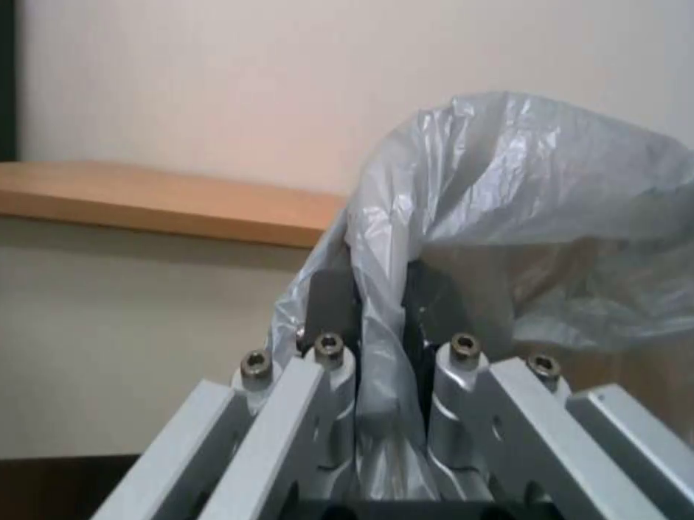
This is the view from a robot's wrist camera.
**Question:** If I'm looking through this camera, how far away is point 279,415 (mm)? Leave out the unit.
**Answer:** 75

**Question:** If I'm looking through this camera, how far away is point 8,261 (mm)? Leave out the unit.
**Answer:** 247

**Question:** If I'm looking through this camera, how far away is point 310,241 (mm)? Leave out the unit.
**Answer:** 275

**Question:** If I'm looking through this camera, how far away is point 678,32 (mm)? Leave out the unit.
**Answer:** 695

